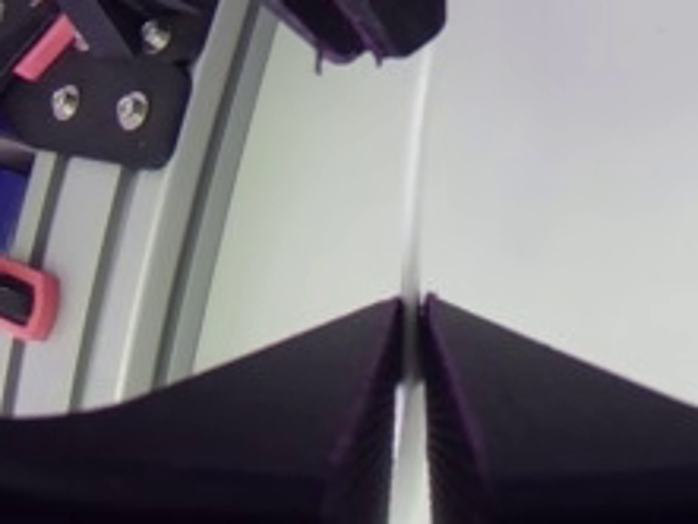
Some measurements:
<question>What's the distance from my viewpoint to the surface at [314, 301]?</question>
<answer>~26.1 centimetres</answer>
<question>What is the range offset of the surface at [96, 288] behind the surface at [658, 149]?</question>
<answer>~4.2 centimetres</answer>
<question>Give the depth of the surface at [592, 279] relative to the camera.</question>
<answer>~22.0 centimetres</answer>
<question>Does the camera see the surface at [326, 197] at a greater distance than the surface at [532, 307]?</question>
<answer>yep</answer>
